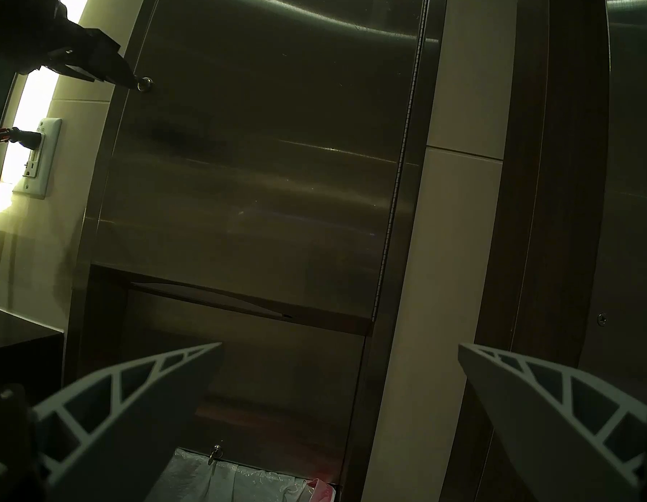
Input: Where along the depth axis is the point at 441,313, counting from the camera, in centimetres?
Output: 42.2 centimetres, roughly.
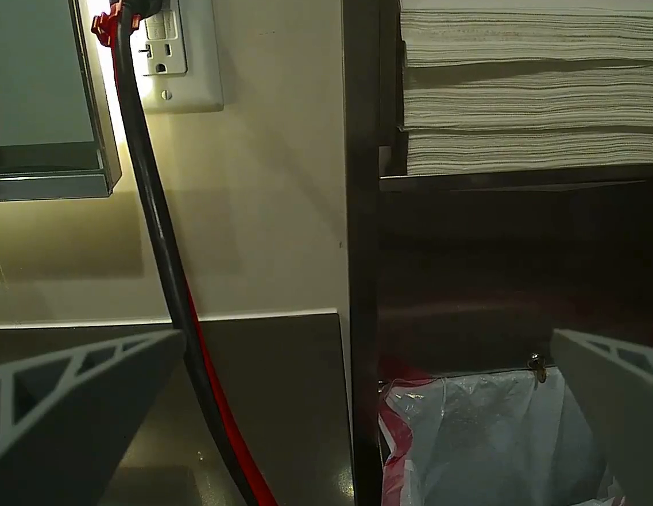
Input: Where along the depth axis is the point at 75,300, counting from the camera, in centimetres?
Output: 46.6 centimetres, roughly.
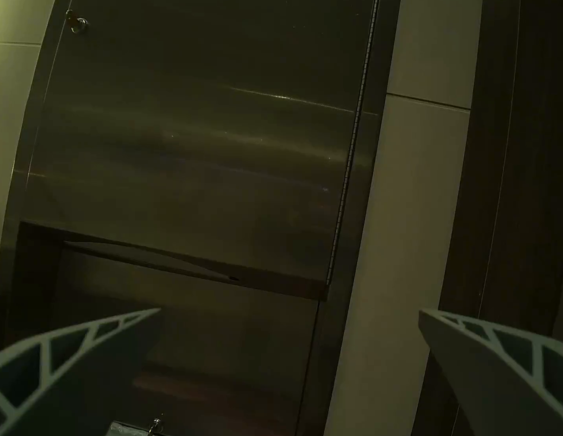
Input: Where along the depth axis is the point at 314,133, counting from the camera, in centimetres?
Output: 43.0 centimetres, roughly.
